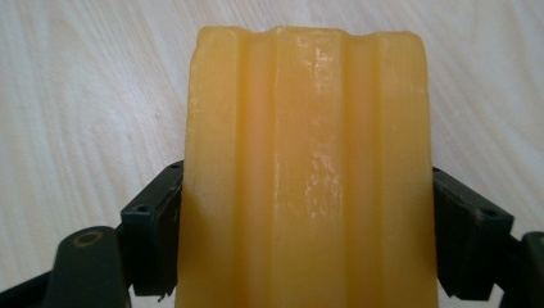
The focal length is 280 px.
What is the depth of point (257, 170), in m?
0.070
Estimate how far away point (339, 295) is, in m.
0.066
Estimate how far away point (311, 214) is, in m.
0.066
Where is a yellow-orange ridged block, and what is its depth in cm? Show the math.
Location: (308, 167)
Edge pixels: (184, 167), (430, 167)
Apparent size = 430 - 184 = 246 px
Actual size ≈ 6.3 cm
Distance = focal length * actual size / apparent size = 280 * 6.3 / 246 = 7.2 cm
